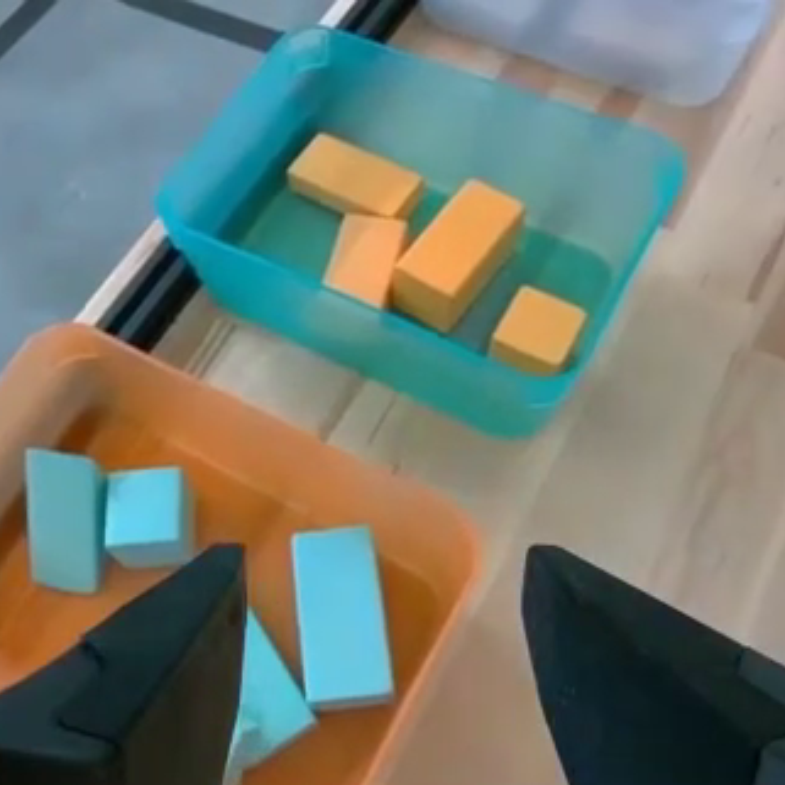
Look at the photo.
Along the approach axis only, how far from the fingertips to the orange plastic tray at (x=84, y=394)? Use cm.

Around 22 centimetres forward.

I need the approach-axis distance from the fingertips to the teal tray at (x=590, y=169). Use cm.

Something like 27 centimetres.

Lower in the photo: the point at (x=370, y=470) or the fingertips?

The fingertips are lower in the photo.

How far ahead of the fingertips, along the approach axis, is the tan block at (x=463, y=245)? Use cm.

The tan block at (x=463, y=245): 25 centimetres.

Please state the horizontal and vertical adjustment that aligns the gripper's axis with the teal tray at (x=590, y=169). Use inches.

You'd move 4 inches right and 2 inches up.

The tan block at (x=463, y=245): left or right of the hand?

Right, judging by the image.

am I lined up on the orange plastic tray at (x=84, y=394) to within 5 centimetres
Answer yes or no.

no

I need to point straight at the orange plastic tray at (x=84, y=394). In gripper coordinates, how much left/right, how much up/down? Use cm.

It's 11 centimetres left and 4 centimetres down.

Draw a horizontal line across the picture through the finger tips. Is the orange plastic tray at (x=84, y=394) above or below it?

The orange plastic tray at (x=84, y=394) appears above the finger tips in the picture.

